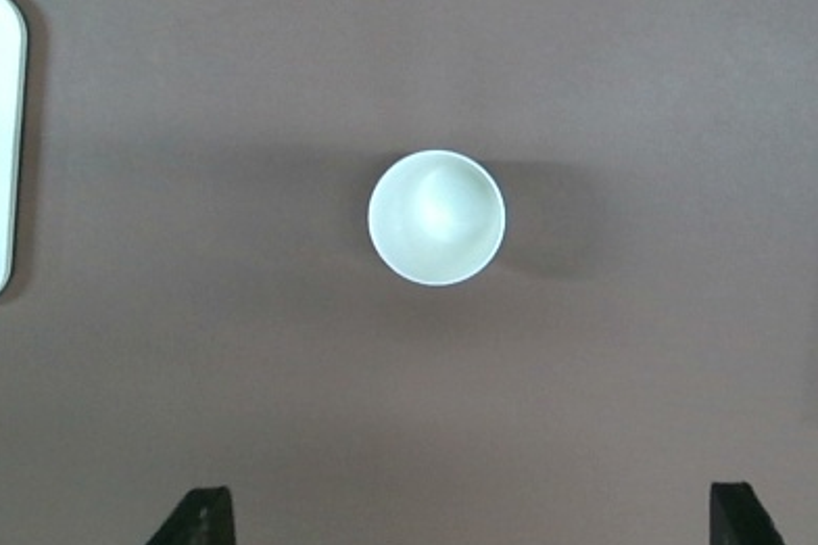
Along where the gripper points, the separation between its tips and the cup is 377 mm.
In the wrist camera view, aligning the jaws with the cup takes a move of 42 mm to the left and 12 mm up.
